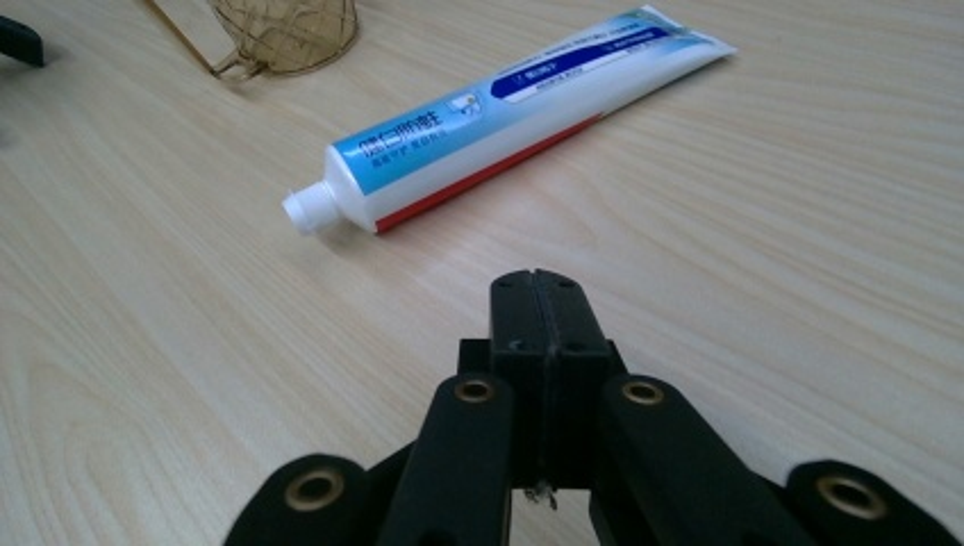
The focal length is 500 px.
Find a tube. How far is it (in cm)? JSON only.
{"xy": [426, 153], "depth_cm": 18.5}
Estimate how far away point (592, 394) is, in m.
0.077
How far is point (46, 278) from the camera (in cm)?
22.1
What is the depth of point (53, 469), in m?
0.169
